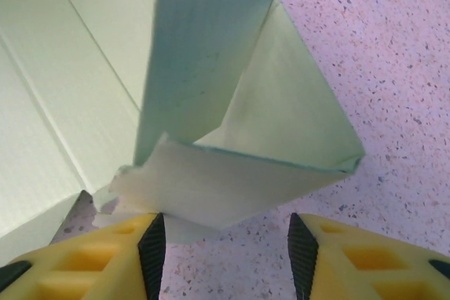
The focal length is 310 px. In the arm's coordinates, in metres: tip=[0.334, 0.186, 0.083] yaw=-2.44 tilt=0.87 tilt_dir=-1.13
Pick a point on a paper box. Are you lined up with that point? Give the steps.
Paper box: pixel (82, 93)
Going straight down, the gripper lands at: (186, 231)
Offset right in the image ~ -0.057 m
Offset up in the image ~ 0.064 m
Image right, in the arm's axes = (cos(yaw), sin(yaw)) = (cos(-2.44), sin(-2.44)) = (-0.764, -0.645)
Image up, in the arm's axes = (-sin(yaw), cos(yaw)) = (0.645, -0.764)
Move = offset right * image right + offset up * image up = -0.057 * (-0.764, -0.645) + 0.064 * (0.645, -0.764) = (0.085, -0.012) m
Target = tip + move = (0.334, 0.186) + (0.085, -0.012) = (0.419, 0.174) m
Distance to move = sqrt(0.085**2 + (-0.012)**2) = 0.086 m
Lined up (within 0.02 m)? 0.086 >= 0.02, so no
